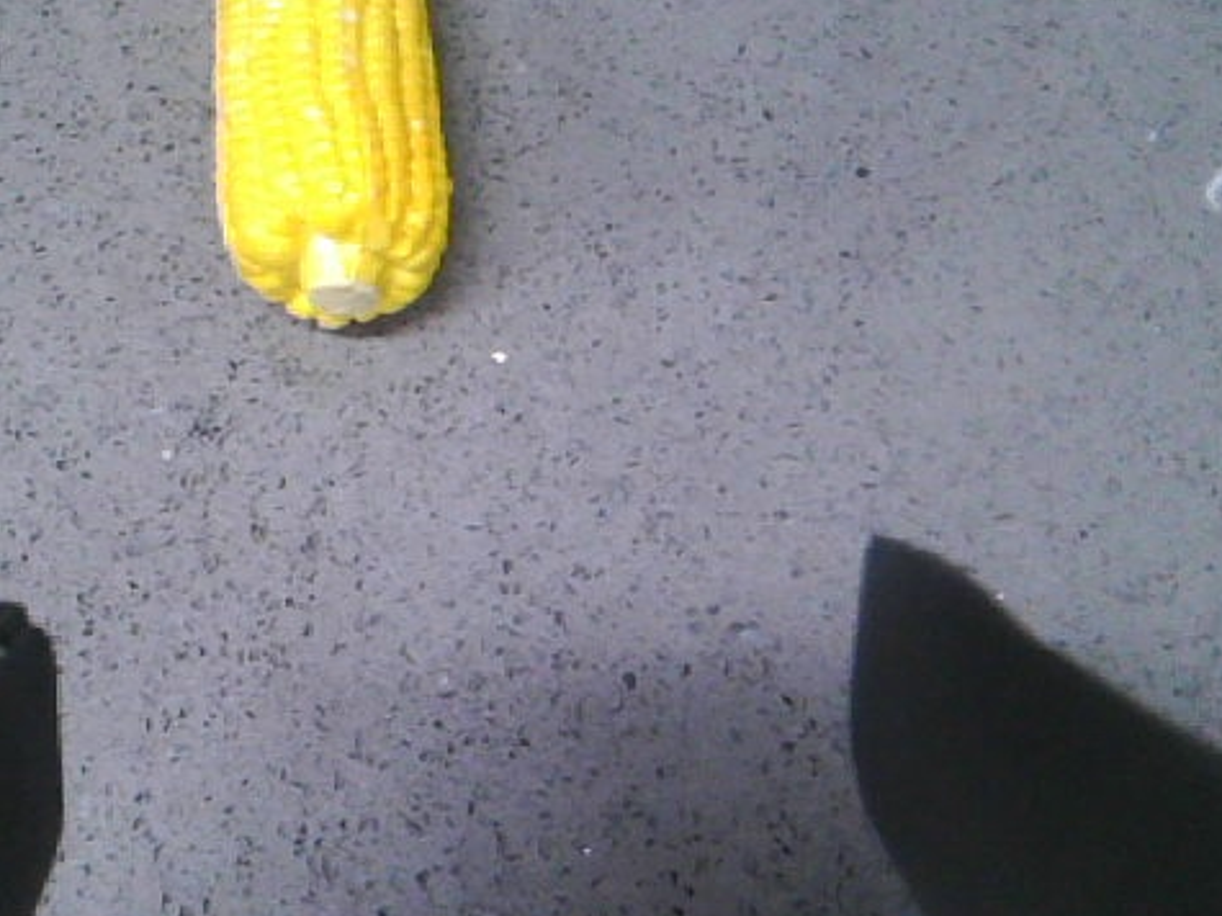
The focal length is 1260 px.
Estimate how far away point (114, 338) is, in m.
0.288
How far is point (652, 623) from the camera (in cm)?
26.0
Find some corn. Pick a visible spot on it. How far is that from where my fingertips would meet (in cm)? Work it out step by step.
Where the fingertips would meet: at (472, 685), depth ≈ 11.7 cm
Corn: at (335, 189), depth ≈ 25.4 cm
Forward = object depth - fingertip depth = 25.4 - 11.7 = 13.7 cm
Right of the fingertips ≈ -2.4 cm
Down from the fingertips ≈ -6.2 cm
Straight-line distance = √(forward² + right² + down²) = √(13.7² + (-2.4)² + (-6.2)²) = 15.2 cm
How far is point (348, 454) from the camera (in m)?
0.276
